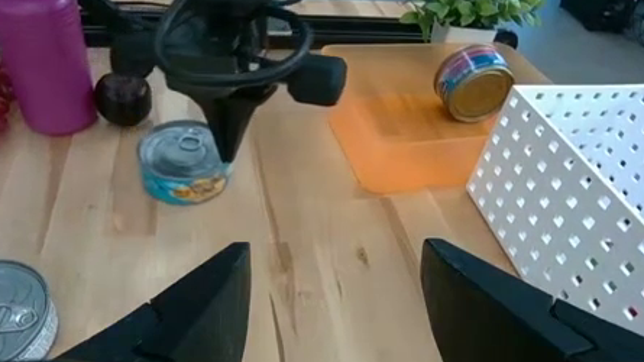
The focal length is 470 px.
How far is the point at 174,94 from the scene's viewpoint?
542 mm

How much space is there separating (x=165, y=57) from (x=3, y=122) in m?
0.252

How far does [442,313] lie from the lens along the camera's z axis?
96mm

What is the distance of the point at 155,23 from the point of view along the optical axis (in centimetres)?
62.1

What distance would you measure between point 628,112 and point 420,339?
29.4cm

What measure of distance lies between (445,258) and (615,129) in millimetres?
449

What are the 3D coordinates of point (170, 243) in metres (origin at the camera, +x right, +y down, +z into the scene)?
(-0.125, 0.052, 0.383)

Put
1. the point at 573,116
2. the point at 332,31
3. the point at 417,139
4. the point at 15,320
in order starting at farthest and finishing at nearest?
the point at 332,31 → the point at 417,139 → the point at 573,116 → the point at 15,320

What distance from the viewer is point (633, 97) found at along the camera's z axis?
1.450 feet

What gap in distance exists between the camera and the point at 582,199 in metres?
0.338

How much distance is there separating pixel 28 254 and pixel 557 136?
415mm

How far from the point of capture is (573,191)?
34.5cm

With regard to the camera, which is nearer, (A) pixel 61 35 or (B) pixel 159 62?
(B) pixel 159 62

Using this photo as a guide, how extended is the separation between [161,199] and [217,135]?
8.0 cm

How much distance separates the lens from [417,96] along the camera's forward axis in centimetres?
60.9

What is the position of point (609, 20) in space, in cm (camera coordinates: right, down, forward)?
(185.6, -103.1, 310.4)

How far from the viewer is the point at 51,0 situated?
0.389m

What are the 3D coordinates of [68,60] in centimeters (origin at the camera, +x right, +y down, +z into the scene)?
(-23.4, -11.2, 42.3)

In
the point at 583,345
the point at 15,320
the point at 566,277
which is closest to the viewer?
the point at 583,345

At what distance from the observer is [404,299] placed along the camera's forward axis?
0.376m

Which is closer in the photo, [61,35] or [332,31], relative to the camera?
[61,35]

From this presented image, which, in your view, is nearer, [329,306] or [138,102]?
[329,306]
